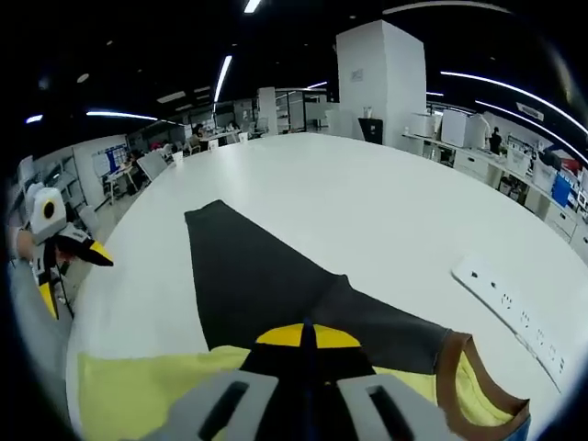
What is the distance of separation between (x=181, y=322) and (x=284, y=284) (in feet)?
0.397

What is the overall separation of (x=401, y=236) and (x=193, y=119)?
6.969 m

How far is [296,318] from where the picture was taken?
0.529 ft

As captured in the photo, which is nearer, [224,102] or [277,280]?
[277,280]

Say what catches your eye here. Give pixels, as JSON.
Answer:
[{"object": "brown collar", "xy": [459, 372]}, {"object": "white power strip", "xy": [510, 317]}]

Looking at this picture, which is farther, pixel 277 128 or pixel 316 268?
pixel 277 128

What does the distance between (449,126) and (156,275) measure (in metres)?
2.368

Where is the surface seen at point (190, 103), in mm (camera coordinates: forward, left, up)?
(4405, 3694, 4200)

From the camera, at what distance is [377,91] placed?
1861 mm

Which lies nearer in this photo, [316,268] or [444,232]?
[316,268]

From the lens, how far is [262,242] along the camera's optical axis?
0.858 feet

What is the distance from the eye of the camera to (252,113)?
4.973 metres

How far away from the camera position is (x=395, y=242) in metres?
0.248

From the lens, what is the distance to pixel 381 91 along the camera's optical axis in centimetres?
181.2

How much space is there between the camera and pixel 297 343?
8.3 centimetres

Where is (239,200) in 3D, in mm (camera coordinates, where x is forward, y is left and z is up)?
(380, 135, 66)

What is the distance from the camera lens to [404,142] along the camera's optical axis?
217.5 cm

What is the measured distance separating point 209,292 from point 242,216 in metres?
0.166
